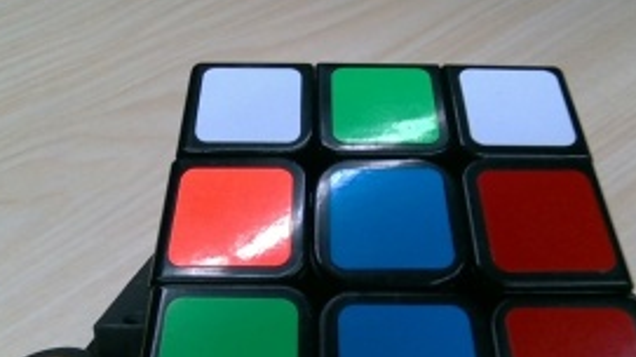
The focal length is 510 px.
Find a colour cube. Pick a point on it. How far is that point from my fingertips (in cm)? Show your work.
Where the fingertips would meet: pixel (360, 280), depth ≈ 11.4 cm
Colour cube: pixel (402, 346), depth ≈ 6.2 cm
Ahead = object depth - fingertip depth = 6.2 - 11.4 = -5.2 cm
Right of the fingertips ≈ 0.1 cm
Down from the fingertips ≈ 0.5 cm
Distance = sqrt(ahead^2 + right^2 + down^2) = sqrt((-5.2)^2 + 0.1^2 + 0.5^2) = 5.2 cm
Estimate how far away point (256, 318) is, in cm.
6.4
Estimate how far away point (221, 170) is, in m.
0.074
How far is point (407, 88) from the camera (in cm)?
8.2
